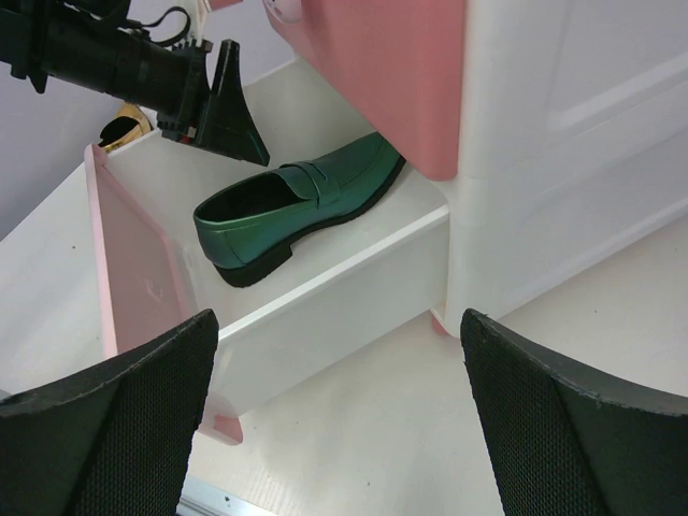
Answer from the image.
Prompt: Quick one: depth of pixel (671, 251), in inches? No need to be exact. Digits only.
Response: 21

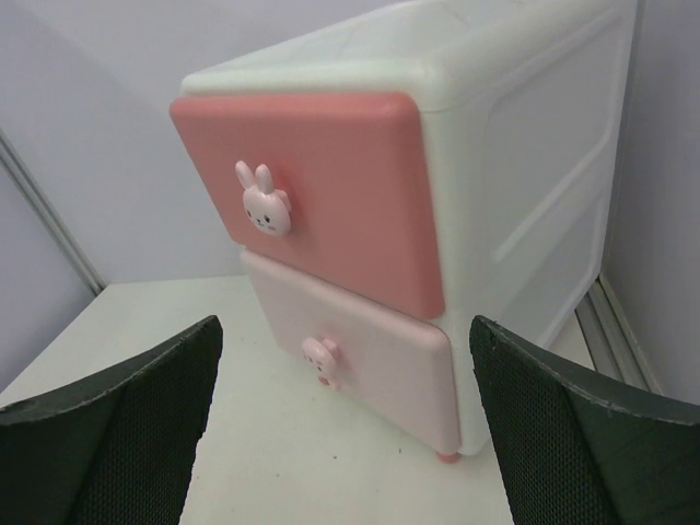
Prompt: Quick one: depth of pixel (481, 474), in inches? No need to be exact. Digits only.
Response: 21

